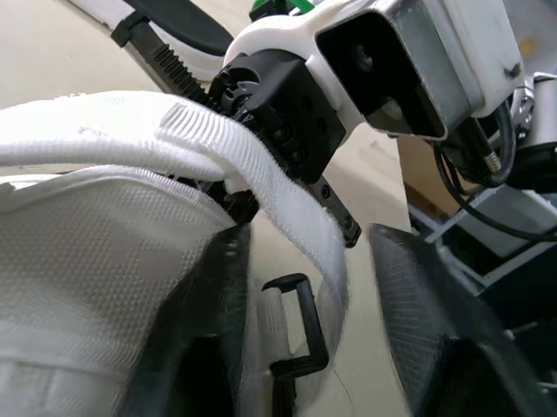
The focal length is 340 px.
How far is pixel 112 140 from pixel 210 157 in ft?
0.067

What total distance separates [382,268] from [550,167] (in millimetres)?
200

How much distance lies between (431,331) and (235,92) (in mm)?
109

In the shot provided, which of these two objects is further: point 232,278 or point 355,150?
point 355,150

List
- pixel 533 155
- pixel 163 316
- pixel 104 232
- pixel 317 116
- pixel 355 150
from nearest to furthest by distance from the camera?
pixel 163 316 < pixel 104 232 < pixel 317 116 < pixel 533 155 < pixel 355 150

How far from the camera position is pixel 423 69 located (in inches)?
3.17

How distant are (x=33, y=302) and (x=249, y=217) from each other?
6.3 centimetres

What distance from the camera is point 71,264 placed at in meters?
0.083

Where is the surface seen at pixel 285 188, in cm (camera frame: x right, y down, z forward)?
(0.2, -0.5, 8.7)

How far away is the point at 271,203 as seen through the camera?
0.266 feet

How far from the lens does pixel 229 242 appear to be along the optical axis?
3.59 inches

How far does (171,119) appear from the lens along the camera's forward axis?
0.078 metres

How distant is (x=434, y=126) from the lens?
0.293 ft

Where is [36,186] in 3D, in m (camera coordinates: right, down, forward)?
(-0.058, -0.006, 0.081)

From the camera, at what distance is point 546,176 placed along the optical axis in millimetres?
228

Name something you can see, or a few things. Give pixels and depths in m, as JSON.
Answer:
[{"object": "white strap", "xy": [262, 174], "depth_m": 0.082}]

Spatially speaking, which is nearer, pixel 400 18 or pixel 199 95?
pixel 400 18

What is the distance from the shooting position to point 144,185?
95mm
